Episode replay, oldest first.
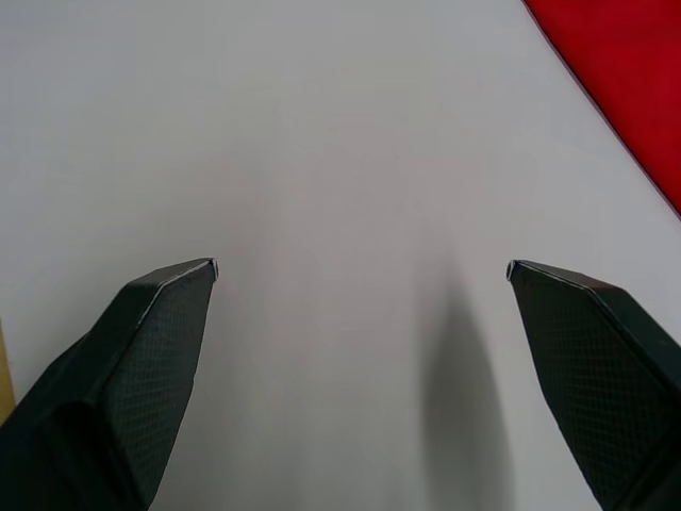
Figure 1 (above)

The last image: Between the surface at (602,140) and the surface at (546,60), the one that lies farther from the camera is the surface at (546,60).
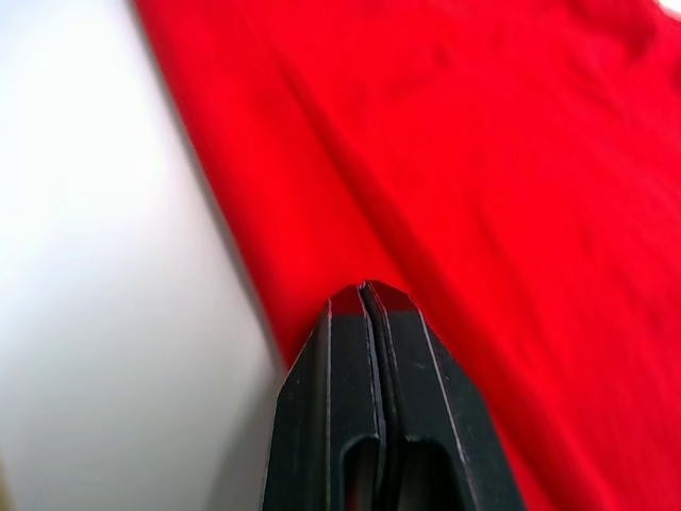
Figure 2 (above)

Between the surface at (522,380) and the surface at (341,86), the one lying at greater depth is the surface at (341,86).
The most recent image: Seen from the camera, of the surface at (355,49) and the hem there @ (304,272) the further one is the surface at (355,49).
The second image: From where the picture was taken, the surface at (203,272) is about 10.3 centimetres away.
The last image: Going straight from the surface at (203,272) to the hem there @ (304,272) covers 2.5 centimetres.
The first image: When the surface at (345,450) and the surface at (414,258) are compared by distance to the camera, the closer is the surface at (345,450).
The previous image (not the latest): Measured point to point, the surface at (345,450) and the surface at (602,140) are 17.2 centimetres apart.
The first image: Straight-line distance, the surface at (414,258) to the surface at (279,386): 5.3 centimetres.
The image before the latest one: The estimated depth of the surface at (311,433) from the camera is 9.0 centimetres.
